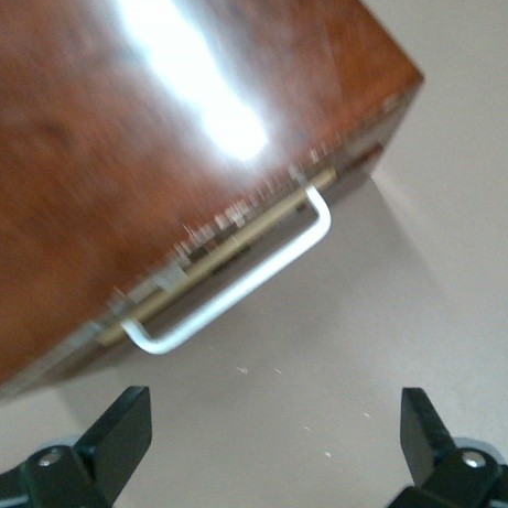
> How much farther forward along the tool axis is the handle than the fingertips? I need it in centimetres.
15.1 cm.
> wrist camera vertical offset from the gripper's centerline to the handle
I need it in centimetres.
4.3 cm up.
